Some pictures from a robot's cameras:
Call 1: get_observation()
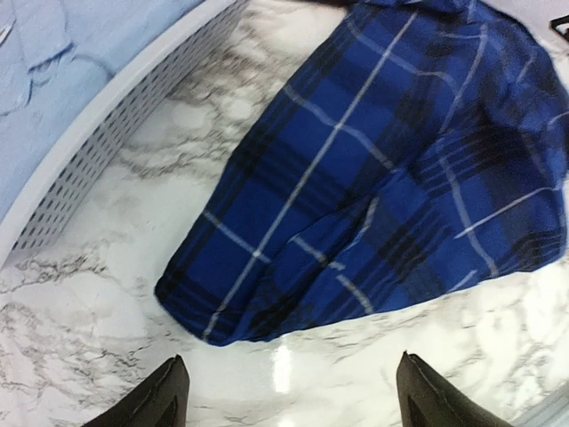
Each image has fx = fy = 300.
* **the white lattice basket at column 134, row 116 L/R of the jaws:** left
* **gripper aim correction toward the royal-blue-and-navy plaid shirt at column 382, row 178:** right: 7.7 cm; up: 1.7 cm
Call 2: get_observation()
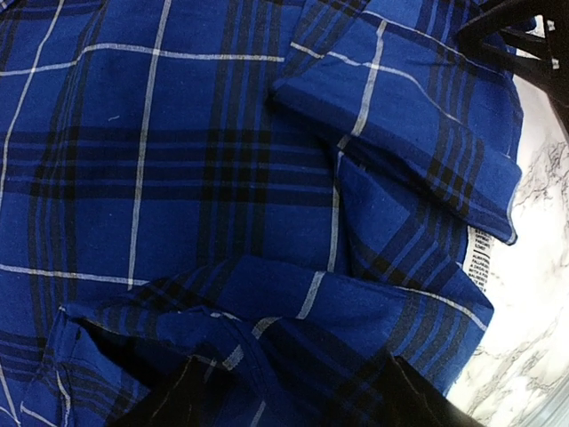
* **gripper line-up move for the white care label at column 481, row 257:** right: 11.4 cm; up: 0.2 cm
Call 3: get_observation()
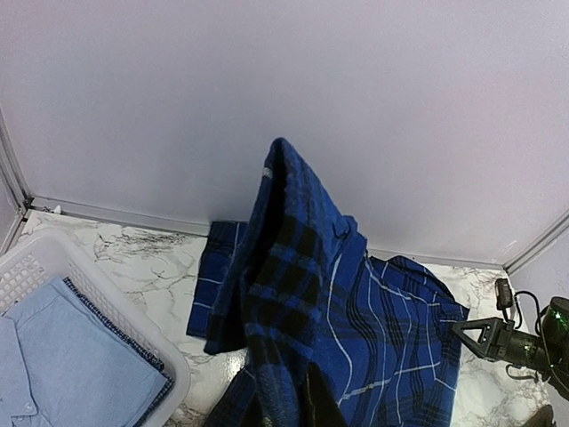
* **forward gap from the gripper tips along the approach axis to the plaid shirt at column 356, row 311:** 28.0 cm
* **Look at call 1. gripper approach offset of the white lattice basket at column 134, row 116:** 14.5 cm
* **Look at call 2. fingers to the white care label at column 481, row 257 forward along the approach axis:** 6.9 cm
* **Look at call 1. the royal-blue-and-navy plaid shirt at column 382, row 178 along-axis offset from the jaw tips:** 17.4 cm
